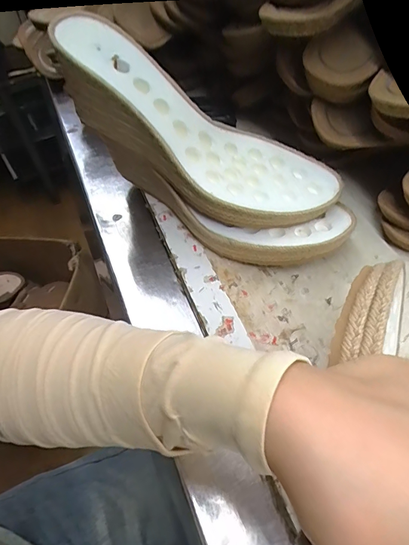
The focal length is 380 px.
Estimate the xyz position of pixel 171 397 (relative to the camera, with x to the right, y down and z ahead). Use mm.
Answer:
(-13, 47, 144)

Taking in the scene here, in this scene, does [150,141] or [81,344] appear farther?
[150,141]

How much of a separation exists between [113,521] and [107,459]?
9.2 cm

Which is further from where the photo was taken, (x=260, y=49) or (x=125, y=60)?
(x=260, y=49)

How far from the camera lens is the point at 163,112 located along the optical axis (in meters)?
0.29

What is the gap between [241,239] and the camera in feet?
0.98

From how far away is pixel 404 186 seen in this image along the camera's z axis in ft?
0.94

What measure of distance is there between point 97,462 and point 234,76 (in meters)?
0.47

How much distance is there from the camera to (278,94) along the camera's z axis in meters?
0.39

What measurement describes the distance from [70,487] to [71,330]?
0.30 metres

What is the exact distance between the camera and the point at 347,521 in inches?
4.44

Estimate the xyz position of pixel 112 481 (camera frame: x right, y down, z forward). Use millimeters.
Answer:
(-103, 235, 428)

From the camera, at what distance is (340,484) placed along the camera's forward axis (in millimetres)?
113

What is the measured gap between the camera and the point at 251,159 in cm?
31.8

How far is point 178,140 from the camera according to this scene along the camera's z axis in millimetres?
298

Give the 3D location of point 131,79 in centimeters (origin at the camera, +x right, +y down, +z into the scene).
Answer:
(-5.5, -14.5, 28.7)

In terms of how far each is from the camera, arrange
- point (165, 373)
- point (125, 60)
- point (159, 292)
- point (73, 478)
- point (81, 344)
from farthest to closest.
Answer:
point (73, 478), point (159, 292), point (125, 60), point (81, 344), point (165, 373)

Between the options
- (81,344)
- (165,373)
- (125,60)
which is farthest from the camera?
(125,60)

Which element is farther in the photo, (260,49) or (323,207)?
(260,49)

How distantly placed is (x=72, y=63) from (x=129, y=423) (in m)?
0.23

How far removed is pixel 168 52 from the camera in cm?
46.5

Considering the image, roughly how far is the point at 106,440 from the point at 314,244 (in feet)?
0.64

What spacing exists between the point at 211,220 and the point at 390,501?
23.8 centimetres
